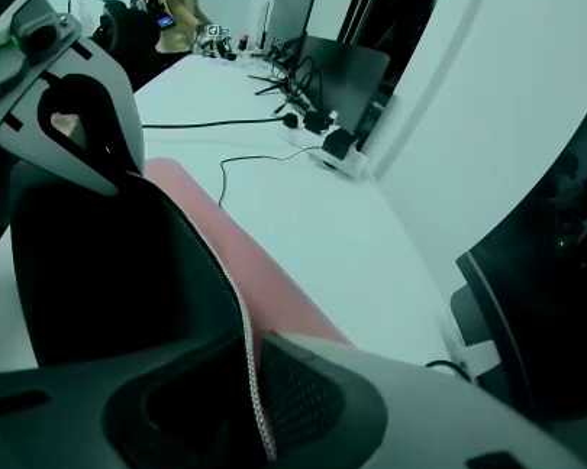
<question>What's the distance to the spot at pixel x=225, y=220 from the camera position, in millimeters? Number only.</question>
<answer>258</answer>
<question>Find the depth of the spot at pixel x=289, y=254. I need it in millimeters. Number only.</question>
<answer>267</answer>
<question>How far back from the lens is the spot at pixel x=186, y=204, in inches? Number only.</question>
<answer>9.9</answer>
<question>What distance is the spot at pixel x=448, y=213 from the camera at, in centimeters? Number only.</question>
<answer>39.5</answer>
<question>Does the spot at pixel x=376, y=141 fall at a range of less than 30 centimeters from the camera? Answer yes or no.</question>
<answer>no</answer>
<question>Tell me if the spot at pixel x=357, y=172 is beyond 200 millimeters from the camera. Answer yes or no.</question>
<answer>yes</answer>
